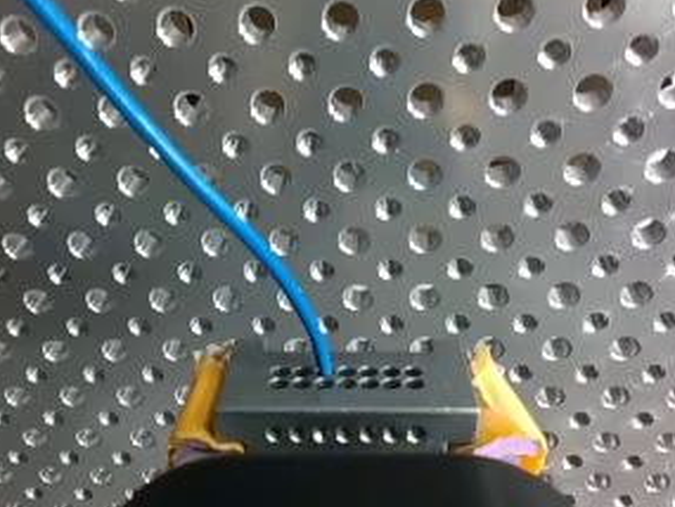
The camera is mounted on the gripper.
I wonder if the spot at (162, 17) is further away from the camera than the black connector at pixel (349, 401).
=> Yes.
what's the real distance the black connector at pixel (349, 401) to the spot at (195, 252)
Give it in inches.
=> 4.4 in.
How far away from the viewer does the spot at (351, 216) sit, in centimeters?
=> 20.0 cm.
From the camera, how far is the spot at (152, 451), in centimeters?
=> 25.8 cm.
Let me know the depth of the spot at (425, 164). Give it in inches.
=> 7.7 in.
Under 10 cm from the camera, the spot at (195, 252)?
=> No.
